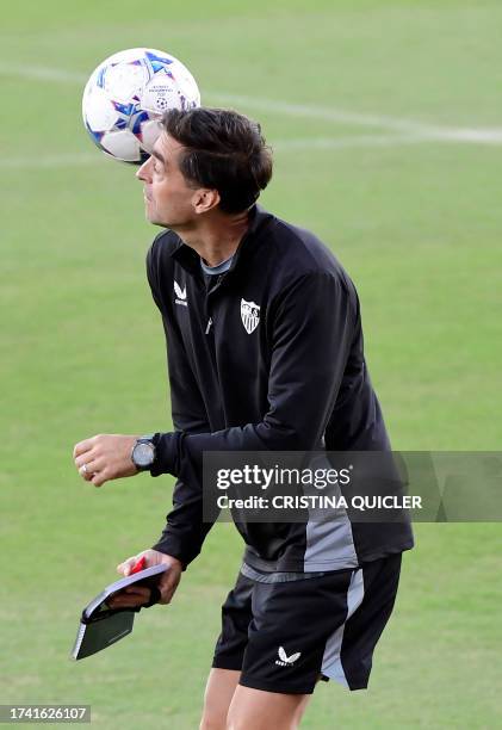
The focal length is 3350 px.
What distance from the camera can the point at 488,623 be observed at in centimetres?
1457

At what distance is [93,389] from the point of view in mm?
22156

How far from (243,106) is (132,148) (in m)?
27.2

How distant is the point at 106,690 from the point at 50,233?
55.8 feet

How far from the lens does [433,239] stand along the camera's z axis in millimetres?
28625

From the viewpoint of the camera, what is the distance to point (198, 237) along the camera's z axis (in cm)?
973

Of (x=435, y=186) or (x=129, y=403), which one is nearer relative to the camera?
(x=129, y=403)

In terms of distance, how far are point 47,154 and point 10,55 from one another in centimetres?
1051

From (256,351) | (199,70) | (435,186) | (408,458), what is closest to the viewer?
(256,351)

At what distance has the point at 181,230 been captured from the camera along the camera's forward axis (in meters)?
9.70

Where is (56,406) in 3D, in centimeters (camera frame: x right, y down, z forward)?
(-125, 26, 2152)

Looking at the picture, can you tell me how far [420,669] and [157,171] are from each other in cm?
435

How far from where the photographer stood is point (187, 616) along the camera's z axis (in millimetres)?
14922

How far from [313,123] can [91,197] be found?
5.75m

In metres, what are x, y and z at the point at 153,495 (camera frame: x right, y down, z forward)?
(-0.53, 0.71, 18.28)

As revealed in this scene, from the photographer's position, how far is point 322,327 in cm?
916

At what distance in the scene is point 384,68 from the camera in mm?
42500

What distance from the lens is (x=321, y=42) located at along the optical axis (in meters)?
45.8

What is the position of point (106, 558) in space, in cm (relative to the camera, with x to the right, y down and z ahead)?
(-72, 96, 1662)

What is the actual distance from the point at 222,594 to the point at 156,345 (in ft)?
27.7

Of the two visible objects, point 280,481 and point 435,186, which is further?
point 435,186

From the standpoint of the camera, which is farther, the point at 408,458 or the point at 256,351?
the point at 408,458

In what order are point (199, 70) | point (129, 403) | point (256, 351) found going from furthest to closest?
point (199, 70)
point (129, 403)
point (256, 351)
